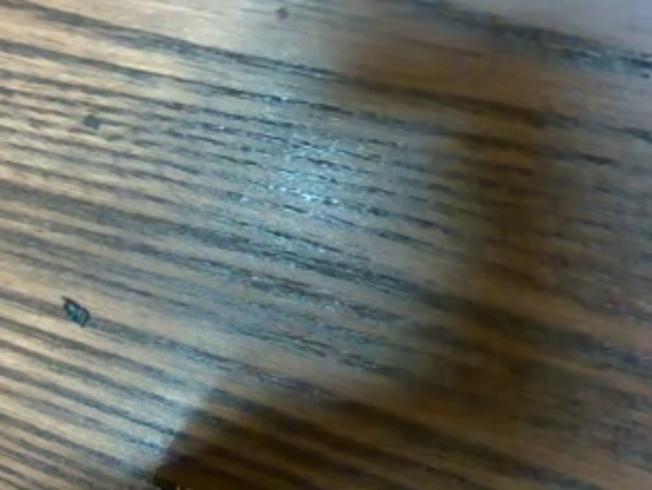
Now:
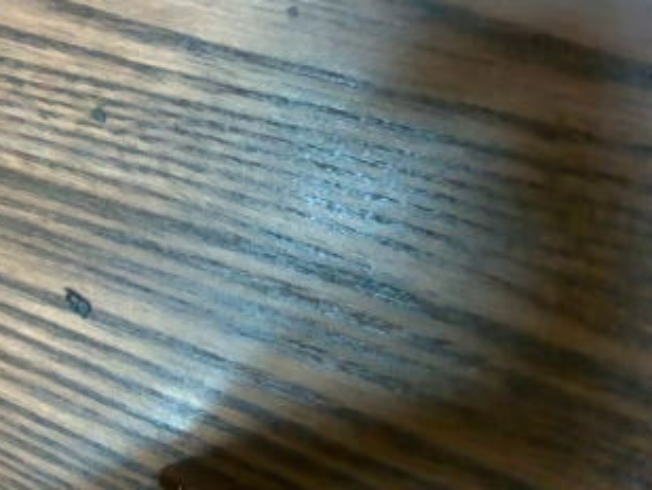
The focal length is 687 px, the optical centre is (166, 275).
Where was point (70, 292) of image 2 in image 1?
[68, 301]
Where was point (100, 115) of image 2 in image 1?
[92, 121]
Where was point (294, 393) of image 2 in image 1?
[298, 390]
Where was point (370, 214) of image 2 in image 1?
[367, 207]
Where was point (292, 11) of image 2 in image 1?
[281, 12]
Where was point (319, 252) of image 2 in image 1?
[318, 247]
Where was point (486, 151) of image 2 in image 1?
[477, 140]
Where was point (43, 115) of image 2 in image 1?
[34, 124]
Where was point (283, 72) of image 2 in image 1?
[276, 72]
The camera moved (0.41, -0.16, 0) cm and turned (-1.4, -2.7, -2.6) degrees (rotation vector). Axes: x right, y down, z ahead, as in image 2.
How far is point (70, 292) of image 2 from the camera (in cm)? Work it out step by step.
In image 1: (68, 301)
Lens distortion: small
Without the rotation = (68, 301) rotated by (1.4, 2.7, 2.6) degrees = (100, 280)
Shift in x = 100 - 70 = 30 px
Pixels from centre = 100 - 166 = -66 px
Depth = (focal length * move right - pixels from centre * move ahead) / shift = (687 * 0.41 - (-66) * 0) / 30 = (281.67 - 0) / 30 = 281.67 / 30 = 9.4 cm
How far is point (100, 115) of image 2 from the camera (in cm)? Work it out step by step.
In image 1: (92, 121)
Lens distortion: small
Without the rotation = (92, 121) rotated by (1.4, 2.7, 2.6) degrees = (132, 101)
Shift in x = 132 - 100 = 32 px
Pixels from centre = 132 - 166 = -34 px
Depth = (focal length * move right - pixels from centre * move ahead) / shift = (687 * 0.41 - (-34) * 0) / 32 = (281.67 - 0) / 32 = 281.67 / 32 = 8.8 cm
